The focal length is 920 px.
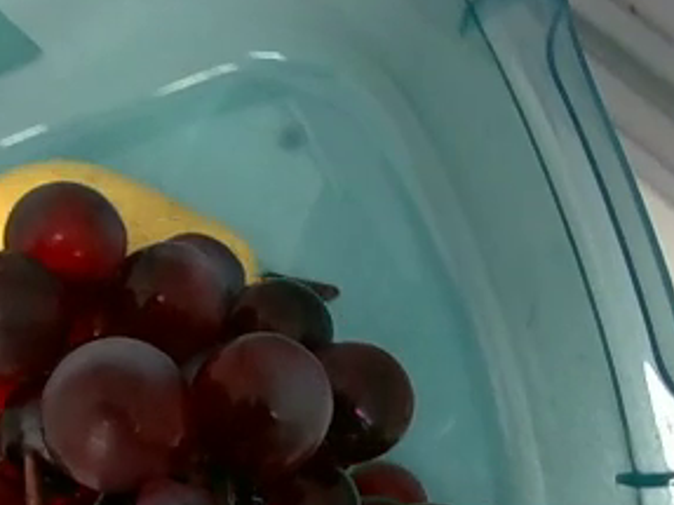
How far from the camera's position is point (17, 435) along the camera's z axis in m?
0.136

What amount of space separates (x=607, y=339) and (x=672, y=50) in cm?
13.6

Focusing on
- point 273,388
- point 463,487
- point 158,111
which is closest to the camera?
point 273,388

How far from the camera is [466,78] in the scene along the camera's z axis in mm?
213

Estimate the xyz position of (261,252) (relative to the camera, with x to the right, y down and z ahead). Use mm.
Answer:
(-23, 0, 274)

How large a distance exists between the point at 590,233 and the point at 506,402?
3.30 inches

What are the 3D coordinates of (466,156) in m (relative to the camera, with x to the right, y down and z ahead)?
(0.032, -0.023, 0.242)

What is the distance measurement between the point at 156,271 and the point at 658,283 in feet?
0.309

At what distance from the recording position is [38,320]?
5.43 inches

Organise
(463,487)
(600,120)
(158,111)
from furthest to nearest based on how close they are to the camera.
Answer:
(158,111)
(463,487)
(600,120)

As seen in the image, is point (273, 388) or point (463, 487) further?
point (463, 487)

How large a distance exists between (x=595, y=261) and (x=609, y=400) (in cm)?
2.7

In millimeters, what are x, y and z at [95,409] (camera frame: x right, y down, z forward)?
(-32, 21, 117)

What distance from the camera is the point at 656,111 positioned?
0.288 m

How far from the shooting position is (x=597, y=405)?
0.189 m

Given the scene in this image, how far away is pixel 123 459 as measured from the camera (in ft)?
0.381

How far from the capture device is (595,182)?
183mm

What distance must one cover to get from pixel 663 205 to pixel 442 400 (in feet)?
0.258

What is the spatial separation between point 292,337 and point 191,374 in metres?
0.019

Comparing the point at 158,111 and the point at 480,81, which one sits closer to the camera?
the point at 480,81

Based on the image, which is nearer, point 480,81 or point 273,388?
point 273,388

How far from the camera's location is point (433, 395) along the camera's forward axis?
25.9cm

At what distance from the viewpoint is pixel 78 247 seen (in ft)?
0.477
